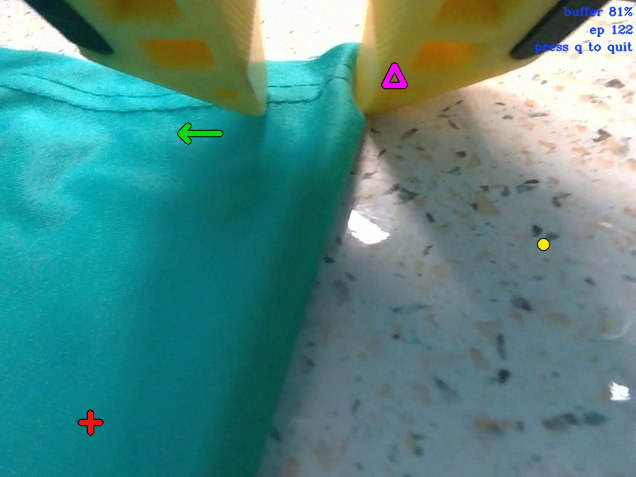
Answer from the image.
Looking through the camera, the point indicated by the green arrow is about 0.09 meters away.
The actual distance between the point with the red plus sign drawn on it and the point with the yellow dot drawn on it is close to 0.07 meters.
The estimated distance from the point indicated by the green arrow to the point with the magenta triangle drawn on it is 0.05 meters.
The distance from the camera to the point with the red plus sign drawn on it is 0.06 meters.
